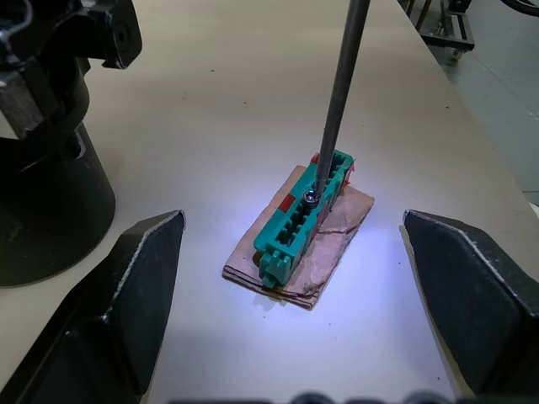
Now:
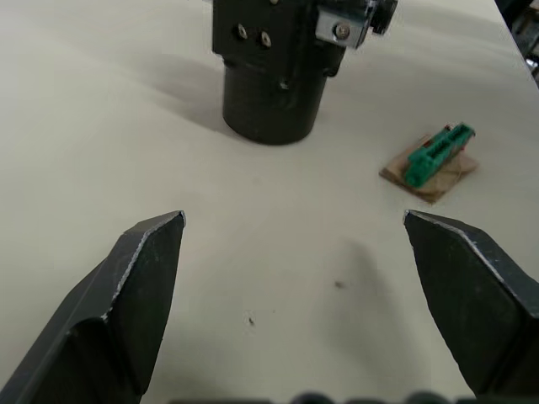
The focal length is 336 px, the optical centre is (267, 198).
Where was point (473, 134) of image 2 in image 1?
[353, 163]
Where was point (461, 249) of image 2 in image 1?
on the gripper
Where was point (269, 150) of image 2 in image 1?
[34, 284]
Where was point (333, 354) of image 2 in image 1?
out of view
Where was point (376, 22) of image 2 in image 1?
[99, 45]
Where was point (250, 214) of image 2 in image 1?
out of view
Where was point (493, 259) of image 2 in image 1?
on the gripper
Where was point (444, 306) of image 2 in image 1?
on the gripper
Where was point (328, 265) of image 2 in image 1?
out of view
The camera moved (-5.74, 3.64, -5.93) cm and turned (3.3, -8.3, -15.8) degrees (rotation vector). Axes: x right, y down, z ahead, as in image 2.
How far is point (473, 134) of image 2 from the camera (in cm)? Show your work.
In image 1: (353, 163)
Lens distortion: small
Corrected for the turn = (353, 163) rotated by (-3.3, 8.3, 15.8) degrees = (410, 214)
Parallax in y = 214 - 134 = 80 px
Pixels from centre = 214 - 198 = 16 px
Depth = (focal length * move down - pixels from centre * move ahead) / parallax = (336 * 3.64 - 16 * (-5.93)) / 80 = (1223.04 - (-94.88)) / 80 = 1317.92 / 80 = 16.5 cm
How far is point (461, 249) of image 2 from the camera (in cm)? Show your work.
In image 1: it moves with the camera, so can't triangulate
Depth by eye ≈ 7.3 cm
